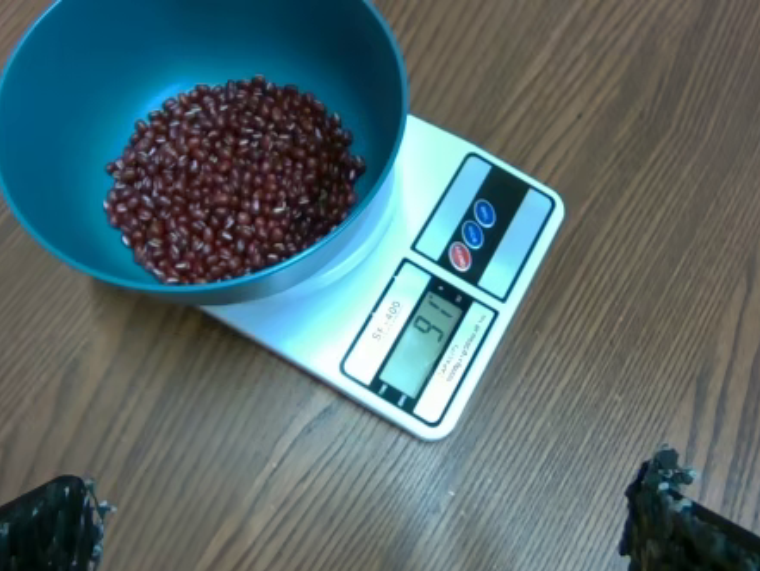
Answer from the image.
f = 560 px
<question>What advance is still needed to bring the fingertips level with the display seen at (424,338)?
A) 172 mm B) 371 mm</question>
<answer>A) 172 mm</answer>
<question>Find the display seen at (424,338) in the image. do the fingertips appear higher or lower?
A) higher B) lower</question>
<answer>B) lower</answer>
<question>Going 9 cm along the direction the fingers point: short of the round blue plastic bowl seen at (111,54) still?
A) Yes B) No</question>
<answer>A) Yes</answer>
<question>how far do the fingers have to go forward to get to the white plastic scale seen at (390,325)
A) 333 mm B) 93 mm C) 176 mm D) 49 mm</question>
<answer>C) 176 mm</answer>
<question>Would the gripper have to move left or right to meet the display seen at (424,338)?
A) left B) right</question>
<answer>B) right</answer>
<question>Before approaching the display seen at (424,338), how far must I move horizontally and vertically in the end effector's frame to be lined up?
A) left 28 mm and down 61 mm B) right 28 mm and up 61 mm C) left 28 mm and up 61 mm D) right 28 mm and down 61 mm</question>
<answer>D) right 28 mm and down 61 mm</answer>
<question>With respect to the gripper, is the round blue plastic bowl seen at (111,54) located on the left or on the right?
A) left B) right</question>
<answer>A) left</answer>
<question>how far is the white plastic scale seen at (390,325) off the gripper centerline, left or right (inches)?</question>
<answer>right 0.4 in</answer>
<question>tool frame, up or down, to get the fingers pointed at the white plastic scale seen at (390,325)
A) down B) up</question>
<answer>A) down</answer>
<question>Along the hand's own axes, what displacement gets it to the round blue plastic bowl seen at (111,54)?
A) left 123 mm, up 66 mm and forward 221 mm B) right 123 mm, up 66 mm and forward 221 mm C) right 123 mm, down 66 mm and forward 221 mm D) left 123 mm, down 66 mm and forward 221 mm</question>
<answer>A) left 123 mm, up 66 mm and forward 221 mm</answer>
